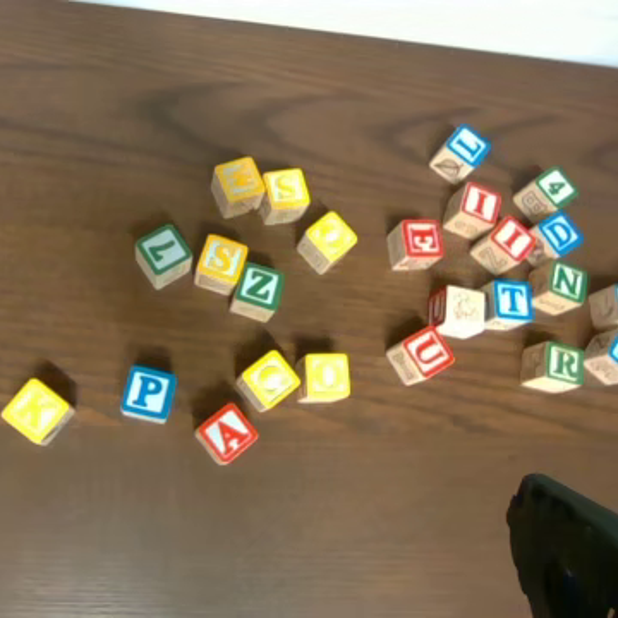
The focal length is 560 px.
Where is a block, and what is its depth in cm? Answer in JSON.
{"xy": [36, 412], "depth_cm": 34.4}
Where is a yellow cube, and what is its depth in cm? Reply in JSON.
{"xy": [270, 380], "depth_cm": 37.2}
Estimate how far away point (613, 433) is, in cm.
43.1
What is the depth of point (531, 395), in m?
0.429
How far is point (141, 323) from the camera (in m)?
0.400
